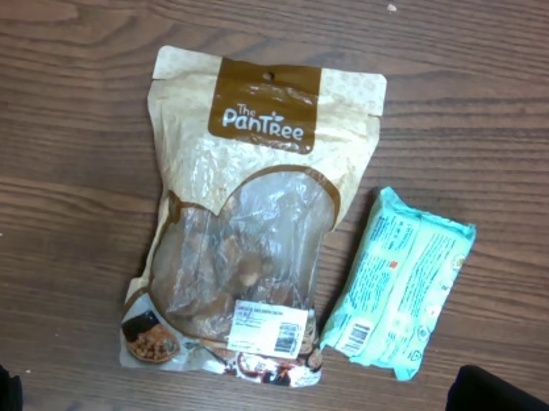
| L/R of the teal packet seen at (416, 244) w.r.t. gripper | right |
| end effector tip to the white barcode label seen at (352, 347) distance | 0.234 m |
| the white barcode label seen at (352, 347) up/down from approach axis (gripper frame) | 0.132 m down |
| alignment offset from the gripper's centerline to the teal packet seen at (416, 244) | 0.133 m right and 0.060 m down |
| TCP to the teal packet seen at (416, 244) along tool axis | 0.190 m |
